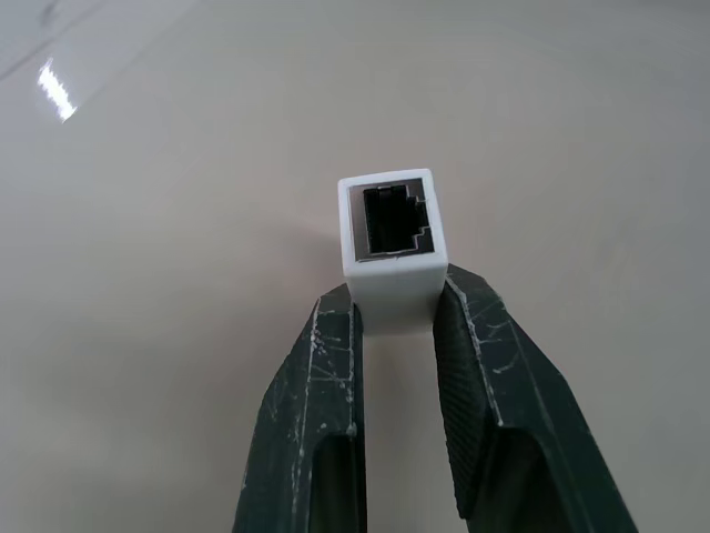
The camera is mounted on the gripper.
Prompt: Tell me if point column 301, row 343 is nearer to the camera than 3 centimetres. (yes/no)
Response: No.

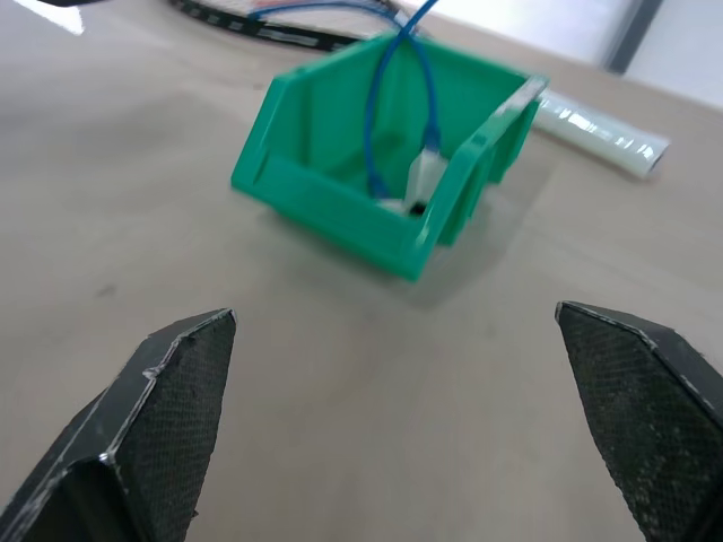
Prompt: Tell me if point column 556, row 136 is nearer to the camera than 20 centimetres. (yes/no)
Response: No.

